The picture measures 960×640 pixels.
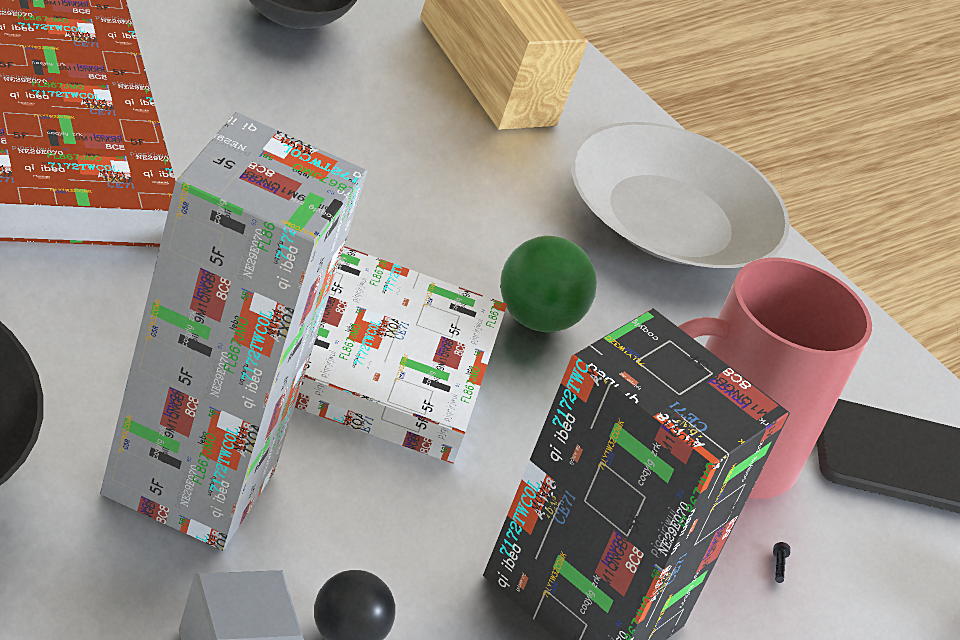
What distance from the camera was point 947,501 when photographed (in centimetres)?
131.5

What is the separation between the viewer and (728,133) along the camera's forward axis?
2.96m

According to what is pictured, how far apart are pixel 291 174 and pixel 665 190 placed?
0.49 meters

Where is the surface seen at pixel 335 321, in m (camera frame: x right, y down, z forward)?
(-0.080, 0.001, 1.259)

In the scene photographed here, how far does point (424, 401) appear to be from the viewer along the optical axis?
1.23 meters

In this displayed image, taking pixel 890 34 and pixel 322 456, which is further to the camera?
pixel 890 34

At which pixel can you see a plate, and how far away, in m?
(679, 195), 1.483 m

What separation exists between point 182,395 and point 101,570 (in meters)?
0.10

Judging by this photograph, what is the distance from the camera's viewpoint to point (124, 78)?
1369 millimetres

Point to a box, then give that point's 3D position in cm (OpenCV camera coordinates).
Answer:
(633, 485), at (7.3, 7.9, 108.2)

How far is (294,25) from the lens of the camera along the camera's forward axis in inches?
58.90

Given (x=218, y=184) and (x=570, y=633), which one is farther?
(x=570, y=633)

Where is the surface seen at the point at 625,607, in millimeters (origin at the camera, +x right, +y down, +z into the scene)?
(72, 141, 1114)

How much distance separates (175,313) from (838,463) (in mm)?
440

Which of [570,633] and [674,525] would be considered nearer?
[674,525]

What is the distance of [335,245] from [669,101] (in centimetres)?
195.4

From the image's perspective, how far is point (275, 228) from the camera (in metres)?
1.01

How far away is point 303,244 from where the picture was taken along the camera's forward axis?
39.93 inches

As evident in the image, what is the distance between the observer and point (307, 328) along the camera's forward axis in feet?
3.59
